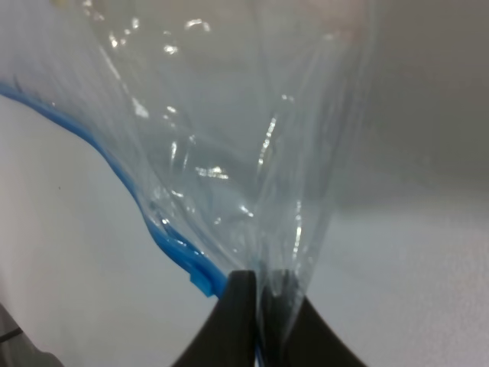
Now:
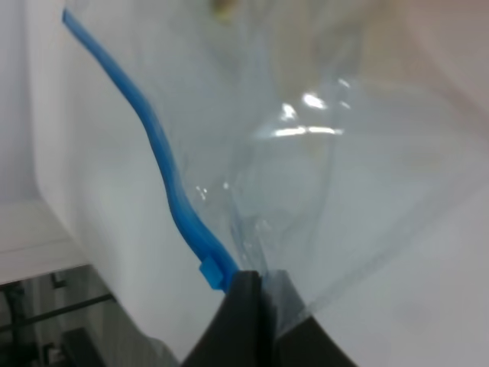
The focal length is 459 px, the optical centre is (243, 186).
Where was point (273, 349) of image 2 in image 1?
on the gripper
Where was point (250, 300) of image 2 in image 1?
on the gripper
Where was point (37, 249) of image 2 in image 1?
out of view
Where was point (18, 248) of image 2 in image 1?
out of view
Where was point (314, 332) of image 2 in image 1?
on the gripper
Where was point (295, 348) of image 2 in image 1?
on the gripper
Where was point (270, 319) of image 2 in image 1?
on the gripper
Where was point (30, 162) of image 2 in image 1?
out of view
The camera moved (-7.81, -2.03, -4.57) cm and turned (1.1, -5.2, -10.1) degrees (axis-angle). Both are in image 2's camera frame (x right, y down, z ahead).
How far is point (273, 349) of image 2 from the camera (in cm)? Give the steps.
Match in image 1: it moves with the camera, so can't triangulate
Depth by eye ≈ 8.7 cm
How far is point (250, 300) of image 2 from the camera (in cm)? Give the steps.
Match in image 1: it moves with the camera, so can't triangulate
Depth by eye ≈ 9.8 cm
